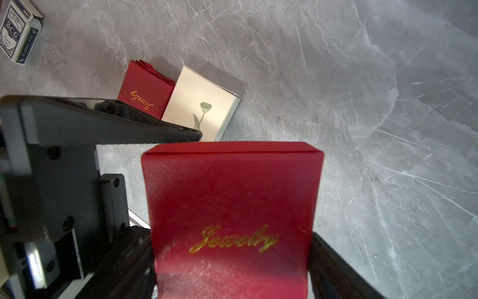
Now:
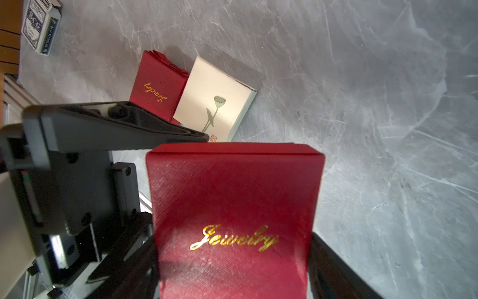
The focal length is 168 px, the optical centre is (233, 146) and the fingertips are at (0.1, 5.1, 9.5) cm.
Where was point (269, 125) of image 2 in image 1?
[253, 129]
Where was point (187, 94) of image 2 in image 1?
[174, 101]
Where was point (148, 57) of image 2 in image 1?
[134, 67]
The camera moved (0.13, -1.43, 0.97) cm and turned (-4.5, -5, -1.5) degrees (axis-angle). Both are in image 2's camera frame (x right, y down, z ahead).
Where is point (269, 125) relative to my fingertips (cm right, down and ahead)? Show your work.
Same point in image 1: (253, 129)
Lens distortion: small
Without the rotation = (253, 129) rotated by (4.5, 5, 1.5) degrees = (269, 116)
Parallax in y = 116 - 125 = -9 px, too small to triangulate
Depth ≈ 24.1 cm
Right of the camera ≈ 5.1 cm
Down from the camera ≈ -2.8 cm
From the fingertips = (right, down, depth) - fingertips = (5.1, -2.8, 24.1) - (0.1, 5.1, 9.5) = (5.0, -7.9, 14.6) cm
Between the fingers? no
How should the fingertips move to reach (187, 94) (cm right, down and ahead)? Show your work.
Same point in image 1: (174, 101)
Lens distortion: small
Without the rotation = (174, 101) rotated by (4.5, 5, 1.5) degrees = (190, 87)
Parallax in y = 87 - 94 = -7 px, too small to triangulate
Depth ≈ 23.1 cm
Right of the camera ≈ -6.4 cm
Down from the camera ≈ -6.6 cm
From the fingertips = (right, down, depth) - fingertips = (-6.4, -6.6, 23.1) - (0.1, 5.1, 9.5) = (-6.5, -11.7, 13.6) cm
Between the fingers? no
